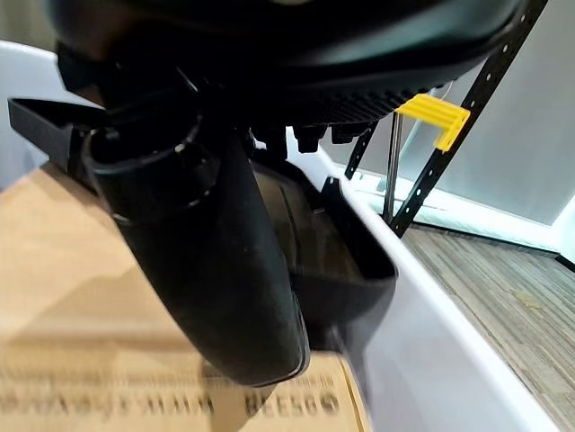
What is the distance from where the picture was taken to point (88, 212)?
0.742 feet

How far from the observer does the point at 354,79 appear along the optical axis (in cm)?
4.9

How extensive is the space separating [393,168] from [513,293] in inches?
32.52

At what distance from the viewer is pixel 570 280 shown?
1394 mm

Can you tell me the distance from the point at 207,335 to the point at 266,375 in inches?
1.13

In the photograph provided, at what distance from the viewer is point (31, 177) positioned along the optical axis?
0.839 ft

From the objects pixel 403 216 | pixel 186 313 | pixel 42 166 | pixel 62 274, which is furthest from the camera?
pixel 403 216

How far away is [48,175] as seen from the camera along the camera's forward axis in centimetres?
26.3

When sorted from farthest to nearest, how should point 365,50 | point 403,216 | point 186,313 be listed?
point 403,216 → point 186,313 → point 365,50

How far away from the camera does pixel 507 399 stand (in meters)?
0.110

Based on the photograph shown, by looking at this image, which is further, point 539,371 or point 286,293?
point 539,371

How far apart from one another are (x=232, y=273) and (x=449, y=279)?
49.19 inches

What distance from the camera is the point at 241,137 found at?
63 mm

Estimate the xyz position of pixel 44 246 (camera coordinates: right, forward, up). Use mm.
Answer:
(-164, 184, -16)

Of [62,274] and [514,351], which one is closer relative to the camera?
[62,274]

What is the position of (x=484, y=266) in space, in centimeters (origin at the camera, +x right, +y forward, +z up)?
(94.0, 127.6, -21.1)

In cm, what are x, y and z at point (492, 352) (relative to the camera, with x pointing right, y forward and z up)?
(10.0, 13.0, -6.3)

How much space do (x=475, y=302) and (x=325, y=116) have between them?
120.0 centimetres

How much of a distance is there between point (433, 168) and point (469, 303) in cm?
62.0

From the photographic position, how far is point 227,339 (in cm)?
7.6

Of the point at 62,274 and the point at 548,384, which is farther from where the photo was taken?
the point at 548,384

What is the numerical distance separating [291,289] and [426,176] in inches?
26.59

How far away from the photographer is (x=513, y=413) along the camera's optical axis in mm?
106
